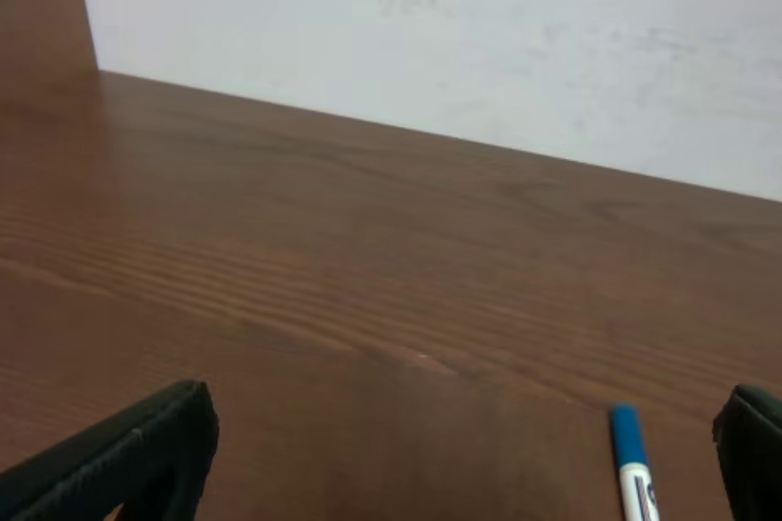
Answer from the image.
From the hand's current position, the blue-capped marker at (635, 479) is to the right.
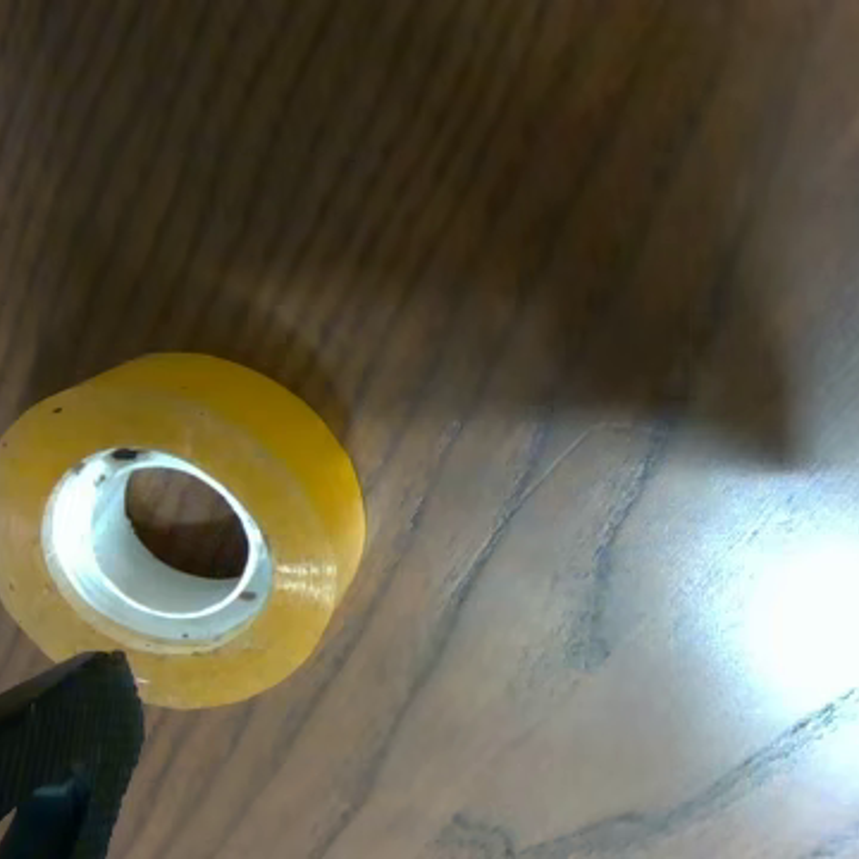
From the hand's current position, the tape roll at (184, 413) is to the left.
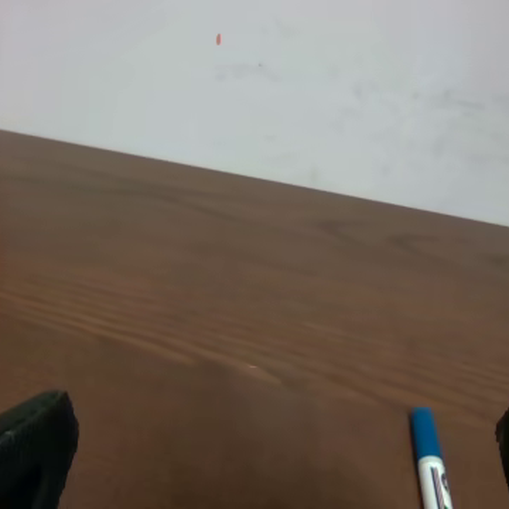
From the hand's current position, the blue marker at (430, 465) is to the right.
